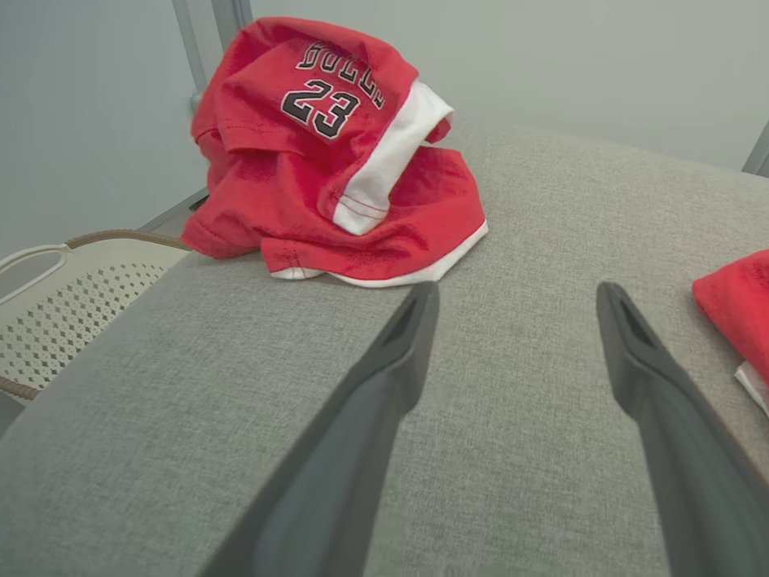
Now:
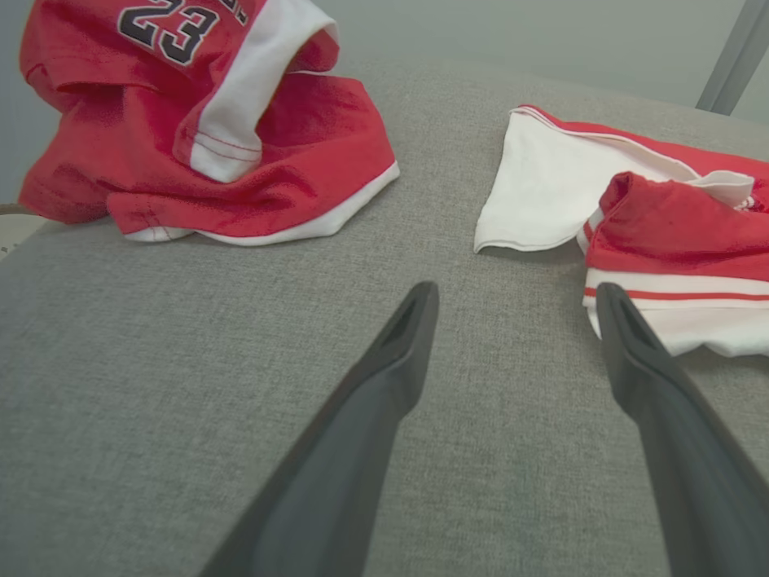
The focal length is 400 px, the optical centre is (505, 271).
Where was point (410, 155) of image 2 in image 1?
[494, 213]
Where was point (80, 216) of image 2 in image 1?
[228, 253]
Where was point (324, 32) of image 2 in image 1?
[445, 118]
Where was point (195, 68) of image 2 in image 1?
[340, 141]
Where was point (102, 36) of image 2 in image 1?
[266, 111]
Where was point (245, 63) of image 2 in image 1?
[388, 145]
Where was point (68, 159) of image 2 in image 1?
[229, 208]
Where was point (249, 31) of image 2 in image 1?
[393, 119]
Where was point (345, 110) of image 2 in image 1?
[448, 176]
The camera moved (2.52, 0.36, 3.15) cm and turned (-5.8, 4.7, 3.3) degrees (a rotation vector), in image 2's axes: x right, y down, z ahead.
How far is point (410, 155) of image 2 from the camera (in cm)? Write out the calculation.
Same point in image 1: (494, 213)
Lens distortion: small
With the camera's turn undone = (494, 213) rotated by (5.8, -4.7, -3.3) degrees = (456, 172)
Parallax in x = 456 - 410 = 46 px
Pixels from centre = 456 - 505 = -49 px
Depth = (focal length · move right - pixels from centre · move ahead) / parallax = (400 · 2.52 - (-49) · 3.15) / 46 = (1008 - (-154.35)) / 46 = 1162.35 / 46 = 25.3 cm
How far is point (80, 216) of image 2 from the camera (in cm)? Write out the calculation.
Same point in image 1: (228, 253)
Lens distortion: too large to triangulate
Depth by eye ≈ 18.5 cm
